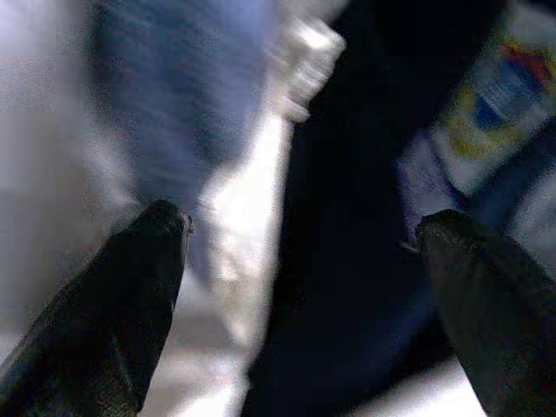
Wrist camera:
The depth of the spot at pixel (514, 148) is 14.3 centimeters.
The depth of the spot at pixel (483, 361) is 7.3 centimeters.
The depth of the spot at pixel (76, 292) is 6.1 centimeters.
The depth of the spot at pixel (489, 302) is 6.8 centimeters.
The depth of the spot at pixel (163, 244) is 7.6 centimeters.
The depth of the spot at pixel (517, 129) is 14.2 centimeters.
